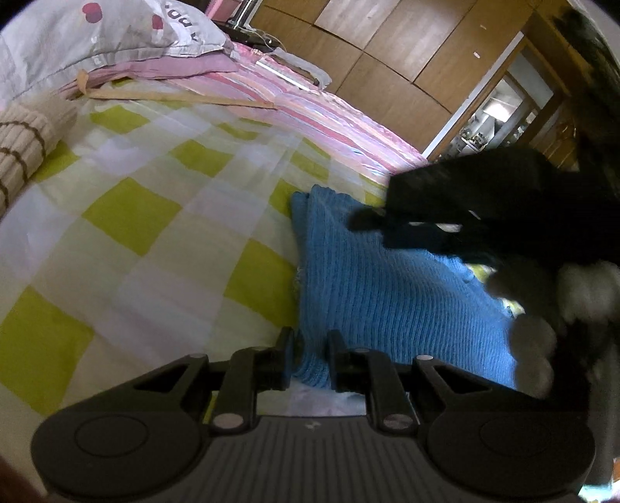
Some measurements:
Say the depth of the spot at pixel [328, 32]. That's 151 cm.
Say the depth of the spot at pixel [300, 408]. That's 15 cm.
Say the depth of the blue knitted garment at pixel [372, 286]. That's 19 cm.
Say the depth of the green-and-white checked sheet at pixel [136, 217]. That's 16 cm.
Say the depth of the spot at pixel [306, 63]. That's 120 cm.
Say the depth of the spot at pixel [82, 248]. That's 13 cm.
